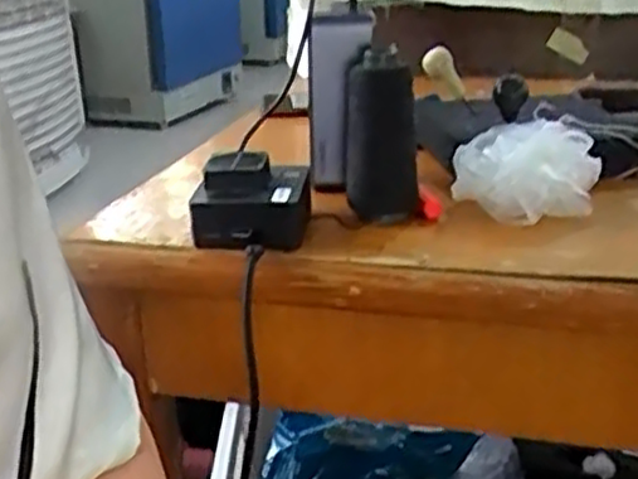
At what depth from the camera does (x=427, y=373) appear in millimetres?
548

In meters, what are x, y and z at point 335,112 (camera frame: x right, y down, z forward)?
(0.012, -0.093, 0.637)

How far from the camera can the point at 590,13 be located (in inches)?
45.13

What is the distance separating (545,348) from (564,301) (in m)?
0.032

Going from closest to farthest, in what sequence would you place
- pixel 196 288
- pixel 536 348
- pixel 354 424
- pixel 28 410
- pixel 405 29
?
1. pixel 28 410
2. pixel 536 348
3. pixel 196 288
4. pixel 354 424
5. pixel 405 29

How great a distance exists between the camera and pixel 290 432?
82.3 centimetres

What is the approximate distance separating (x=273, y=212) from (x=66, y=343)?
270 millimetres

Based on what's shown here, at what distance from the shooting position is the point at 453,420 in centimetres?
55.5

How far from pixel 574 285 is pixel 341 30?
266 millimetres

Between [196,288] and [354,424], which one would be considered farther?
[354,424]

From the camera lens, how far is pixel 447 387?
1.792 ft

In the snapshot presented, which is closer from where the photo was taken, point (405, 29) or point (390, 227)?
point (390, 227)

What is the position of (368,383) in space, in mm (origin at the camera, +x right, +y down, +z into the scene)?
(32, 95, 570)

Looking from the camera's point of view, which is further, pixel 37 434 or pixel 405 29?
pixel 405 29

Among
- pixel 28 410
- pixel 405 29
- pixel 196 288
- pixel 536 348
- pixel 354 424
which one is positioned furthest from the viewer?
pixel 405 29

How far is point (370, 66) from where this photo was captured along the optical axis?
577 mm

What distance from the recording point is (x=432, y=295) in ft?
1.677

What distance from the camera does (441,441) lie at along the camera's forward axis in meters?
0.824

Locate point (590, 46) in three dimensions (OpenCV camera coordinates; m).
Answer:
(0.352, -0.250, 1.127)

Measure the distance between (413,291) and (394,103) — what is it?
0.155 m

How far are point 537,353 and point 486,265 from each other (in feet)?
0.200

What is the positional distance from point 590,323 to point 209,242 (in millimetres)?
239

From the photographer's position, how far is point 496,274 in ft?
1.683
